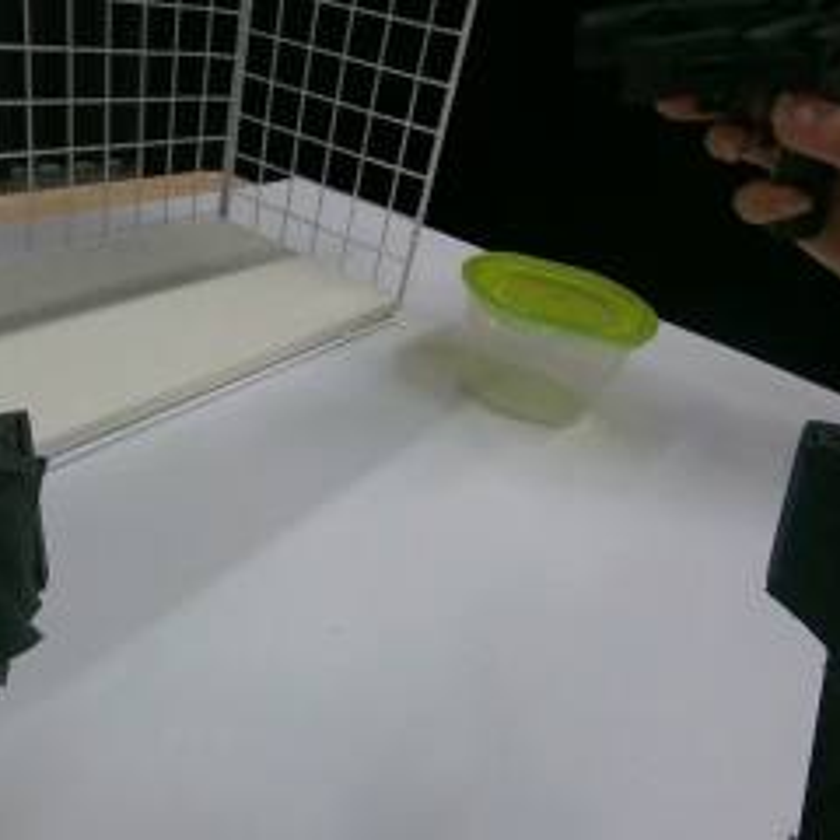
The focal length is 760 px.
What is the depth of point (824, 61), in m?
0.285
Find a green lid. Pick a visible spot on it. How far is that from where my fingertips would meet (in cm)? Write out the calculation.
Where the fingertips would meet: pixel (405, 463), depth ≈ 11.2 cm
Green lid: pixel (540, 292), depth ≈ 42.1 cm
Ahead = object depth - fingertip depth = 42.1 - 11.2 = 30.9 cm
Right of the fingertips ≈ 10.5 cm
Down from the fingertips ≈ -7.7 cm
Straight-line distance = √(ahead² + right² + down²) = √(30.9² + 10.5² + (-7.7)²) = 33.5 cm
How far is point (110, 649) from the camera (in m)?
0.227
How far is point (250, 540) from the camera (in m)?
0.281
